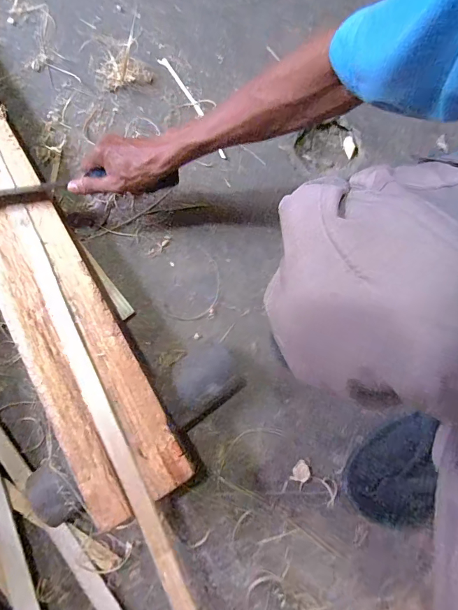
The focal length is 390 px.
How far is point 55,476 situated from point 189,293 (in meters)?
0.288

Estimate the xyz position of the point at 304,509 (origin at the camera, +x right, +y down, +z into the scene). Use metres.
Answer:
(0.094, 0.260, 0.565)

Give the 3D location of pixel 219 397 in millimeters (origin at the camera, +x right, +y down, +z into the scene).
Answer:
(-15, 111, 512)

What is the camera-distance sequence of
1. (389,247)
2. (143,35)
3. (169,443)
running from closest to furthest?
(389,247), (169,443), (143,35)

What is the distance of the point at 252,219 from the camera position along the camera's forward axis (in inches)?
24.96

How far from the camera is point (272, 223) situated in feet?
2.079

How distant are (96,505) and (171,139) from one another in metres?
0.410

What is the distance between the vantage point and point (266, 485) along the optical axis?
0.565 meters

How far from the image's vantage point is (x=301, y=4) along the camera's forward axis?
71.0cm

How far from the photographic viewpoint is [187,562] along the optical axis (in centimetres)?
53.1

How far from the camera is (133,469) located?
43.5cm

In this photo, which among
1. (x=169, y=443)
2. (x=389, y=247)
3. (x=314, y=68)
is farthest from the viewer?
(x=169, y=443)

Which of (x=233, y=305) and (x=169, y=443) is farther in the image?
(x=233, y=305)

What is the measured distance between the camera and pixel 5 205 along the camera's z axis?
494 millimetres

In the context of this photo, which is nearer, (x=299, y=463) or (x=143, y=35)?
(x=299, y=463)

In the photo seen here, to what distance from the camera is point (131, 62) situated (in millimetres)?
619

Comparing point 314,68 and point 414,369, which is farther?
point 314,68

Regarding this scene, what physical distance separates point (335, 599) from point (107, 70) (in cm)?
83.8

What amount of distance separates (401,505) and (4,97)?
2.751 ft

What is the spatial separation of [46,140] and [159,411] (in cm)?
46.9

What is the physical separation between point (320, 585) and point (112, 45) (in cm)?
86.9

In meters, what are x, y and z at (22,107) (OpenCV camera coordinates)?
(-0.349, -0.334, 0.596)

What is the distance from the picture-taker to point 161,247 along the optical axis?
599mm
